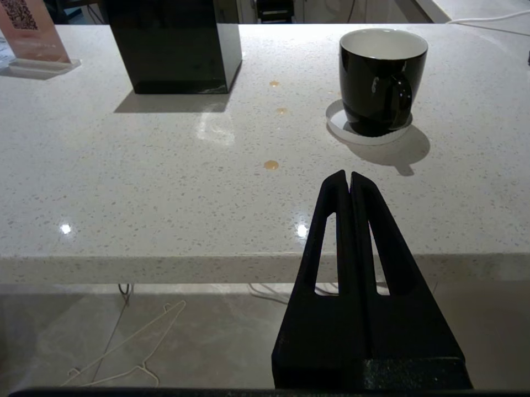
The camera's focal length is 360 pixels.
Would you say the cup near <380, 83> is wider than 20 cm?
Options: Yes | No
No
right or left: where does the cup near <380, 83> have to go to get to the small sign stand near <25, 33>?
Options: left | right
left
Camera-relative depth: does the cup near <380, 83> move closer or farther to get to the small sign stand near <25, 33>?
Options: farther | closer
farther
